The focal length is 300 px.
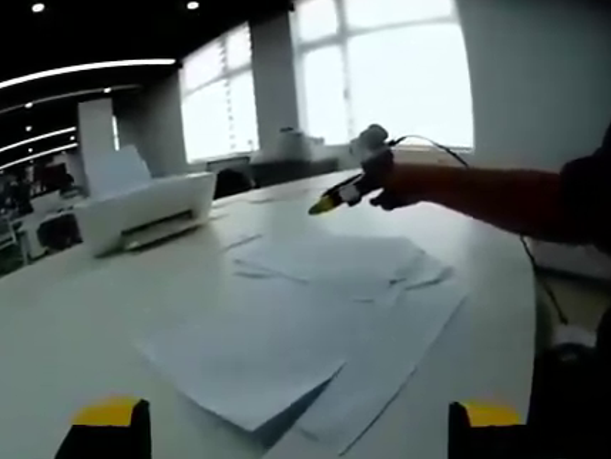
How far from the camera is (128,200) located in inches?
27.88

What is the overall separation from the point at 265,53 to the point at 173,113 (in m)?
2.336

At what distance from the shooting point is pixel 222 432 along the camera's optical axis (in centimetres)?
19.1

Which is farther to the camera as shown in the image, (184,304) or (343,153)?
(343,153)

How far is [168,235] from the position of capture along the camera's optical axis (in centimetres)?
76.7

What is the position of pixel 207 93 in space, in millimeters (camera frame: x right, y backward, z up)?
(-1390, -3907, 2019)

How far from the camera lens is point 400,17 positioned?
2124 millimetres

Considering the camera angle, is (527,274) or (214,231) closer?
(527,274)

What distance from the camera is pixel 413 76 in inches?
88.58

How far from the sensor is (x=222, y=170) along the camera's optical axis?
8.662 ft

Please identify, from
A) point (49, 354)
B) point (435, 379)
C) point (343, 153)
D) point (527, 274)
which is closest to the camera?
point (435, 379)

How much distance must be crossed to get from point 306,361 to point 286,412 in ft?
0.224

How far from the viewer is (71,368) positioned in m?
0.252

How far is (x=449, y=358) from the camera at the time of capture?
0.254 meters

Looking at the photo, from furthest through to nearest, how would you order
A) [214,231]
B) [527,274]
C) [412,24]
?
[412,24] > [214,231] > [527,274]

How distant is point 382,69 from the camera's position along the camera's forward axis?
2407mm

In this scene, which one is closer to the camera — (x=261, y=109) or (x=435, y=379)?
(x=435, y=379)

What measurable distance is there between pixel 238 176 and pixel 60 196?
2.295m

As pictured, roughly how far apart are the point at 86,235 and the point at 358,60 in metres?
2.706

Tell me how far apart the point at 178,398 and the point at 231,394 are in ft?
0.175

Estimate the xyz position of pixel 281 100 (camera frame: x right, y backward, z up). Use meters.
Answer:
(-0.247, -3.055, 1.407)

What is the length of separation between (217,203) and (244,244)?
57.8 centimetres

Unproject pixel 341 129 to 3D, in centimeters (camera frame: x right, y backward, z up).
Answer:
(35.3, -284.5, 99.5)
